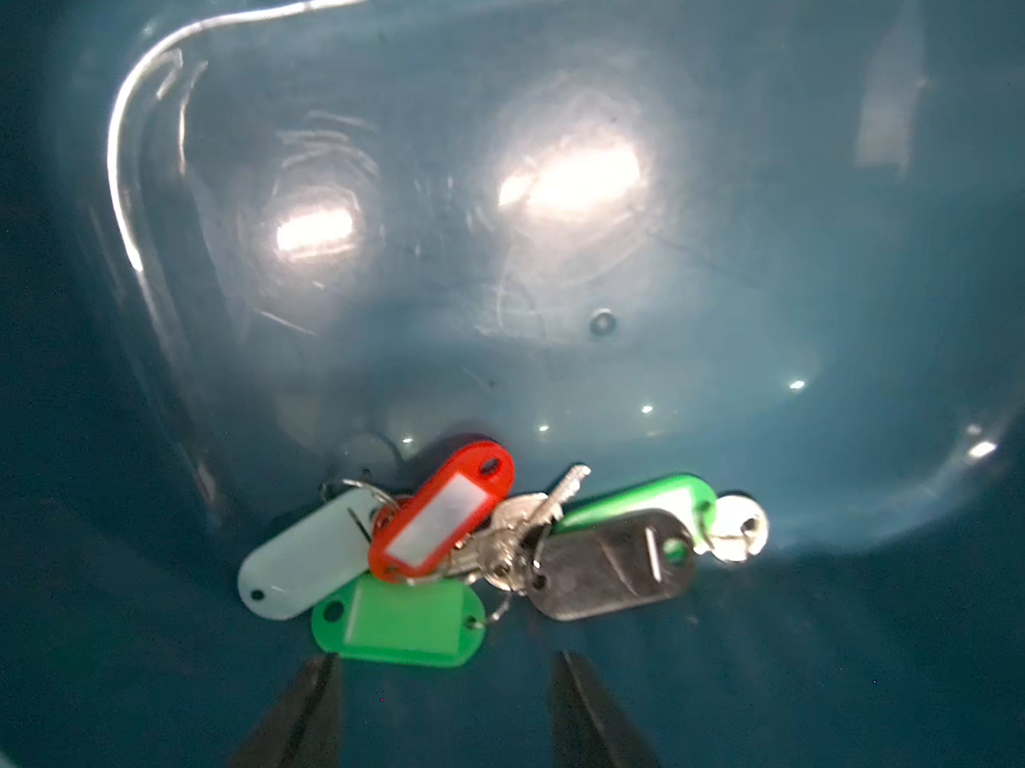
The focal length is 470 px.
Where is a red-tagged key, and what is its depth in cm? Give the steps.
Location: (468, 486)
Edge pixels: (374, 575), (508, 454)
Apparent size = sqrt((508 - 374)^2 + (575 - 454)^2) = 181 px
Actual size: about 5.1 cm
Depth = focal length * actual size / apparent size = 470 * 5.1 / 181 = 13.2 cm
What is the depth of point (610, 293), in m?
0.135
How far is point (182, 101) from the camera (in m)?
0.124
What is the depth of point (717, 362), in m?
0.135
